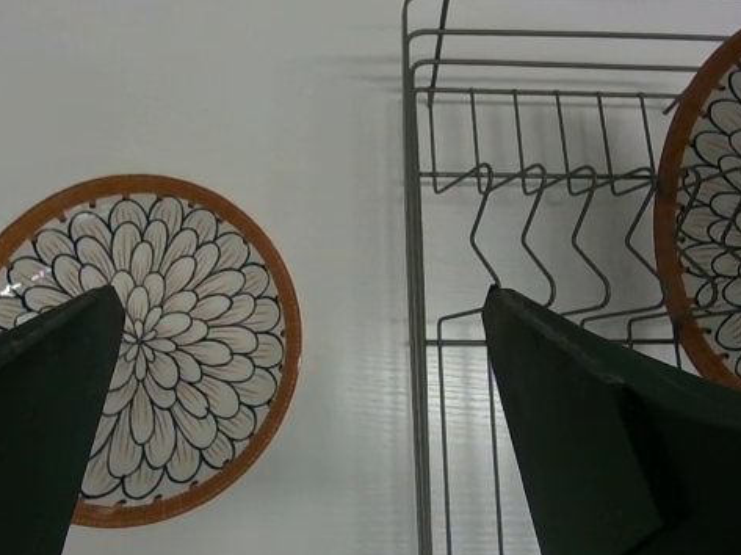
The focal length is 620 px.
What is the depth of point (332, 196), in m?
0.42
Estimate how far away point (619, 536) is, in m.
0.08
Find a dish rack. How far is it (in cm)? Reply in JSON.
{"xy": [545, 83], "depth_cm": 45.1}
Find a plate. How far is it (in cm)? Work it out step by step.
Pixel: (204, 380)
Edges: (42, 202), (240, 475)
Size in the image = √((240 − 42)² + (475 − 202)²) = 337 px
True size ≈ 20.5 cm
Distance from the camera = focal length × true size / size in the image = 620 × 20.5 / 337 = 37.7 cm
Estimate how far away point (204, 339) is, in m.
0.39
